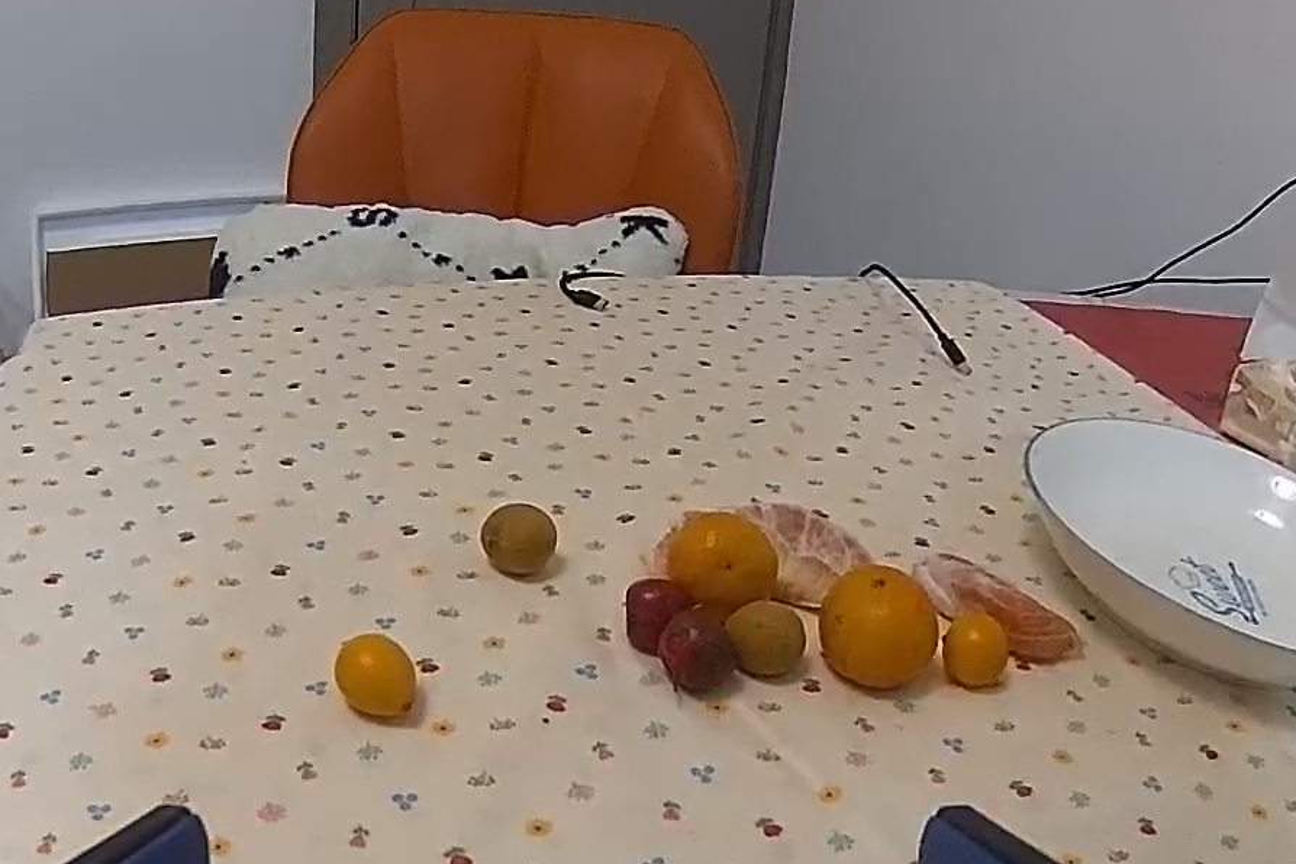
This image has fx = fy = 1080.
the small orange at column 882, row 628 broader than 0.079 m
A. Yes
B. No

B

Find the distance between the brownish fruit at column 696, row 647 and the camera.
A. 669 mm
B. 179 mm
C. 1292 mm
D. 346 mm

D

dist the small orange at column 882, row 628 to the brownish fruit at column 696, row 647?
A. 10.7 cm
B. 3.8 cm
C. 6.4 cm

C

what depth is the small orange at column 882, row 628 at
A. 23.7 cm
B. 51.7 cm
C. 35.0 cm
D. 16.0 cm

C

